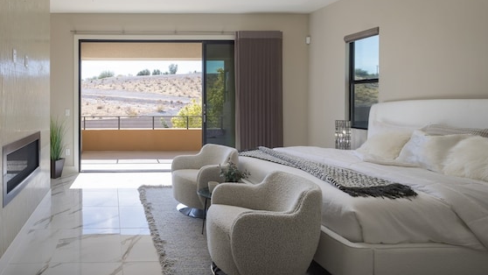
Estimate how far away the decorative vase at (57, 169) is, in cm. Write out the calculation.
Opposite edges: (57, 158), (57, 178)
Actual span ≈ 31.0 cm
Span in pixels = 178 - 158 = 20 px
Focal length ≈ 390 px
Distance from the camera = focal length * actual span / span in pixels = 390 * 31.0 / 20 = 604.5 cm
